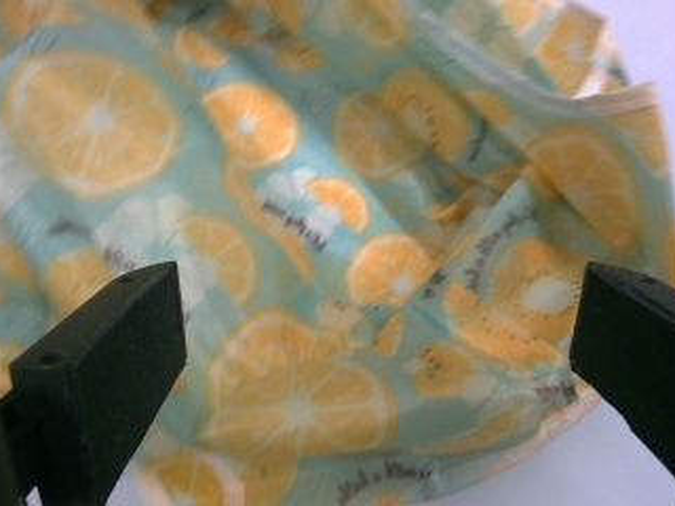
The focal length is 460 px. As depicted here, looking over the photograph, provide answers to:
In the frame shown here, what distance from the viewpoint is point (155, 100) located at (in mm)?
164

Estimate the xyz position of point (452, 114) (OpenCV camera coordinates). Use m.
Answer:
(0.050, -0.060, 0.198)

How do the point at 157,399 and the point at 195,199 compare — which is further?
the point at 195,199

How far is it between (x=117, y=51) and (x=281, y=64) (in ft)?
0.29

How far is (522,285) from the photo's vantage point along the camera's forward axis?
169mm

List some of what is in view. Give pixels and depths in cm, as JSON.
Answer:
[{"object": "cloth", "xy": [294, 211], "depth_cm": 21.0}]

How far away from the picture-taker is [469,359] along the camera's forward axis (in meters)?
0.15

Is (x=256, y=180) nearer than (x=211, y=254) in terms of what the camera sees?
No

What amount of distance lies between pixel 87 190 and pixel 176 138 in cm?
3.5

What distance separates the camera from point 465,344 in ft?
0.51

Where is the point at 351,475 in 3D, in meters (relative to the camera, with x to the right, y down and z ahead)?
(0.005, 0.078, 0.160)

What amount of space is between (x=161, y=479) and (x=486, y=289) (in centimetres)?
12.7

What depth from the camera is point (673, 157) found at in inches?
10.49

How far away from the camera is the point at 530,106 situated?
15.8 cm

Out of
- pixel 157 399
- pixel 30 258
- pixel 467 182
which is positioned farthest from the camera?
pixel 467 182

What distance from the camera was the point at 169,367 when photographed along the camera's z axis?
8.9cm

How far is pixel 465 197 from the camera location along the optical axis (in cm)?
20.3

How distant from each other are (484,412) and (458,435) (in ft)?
0.04
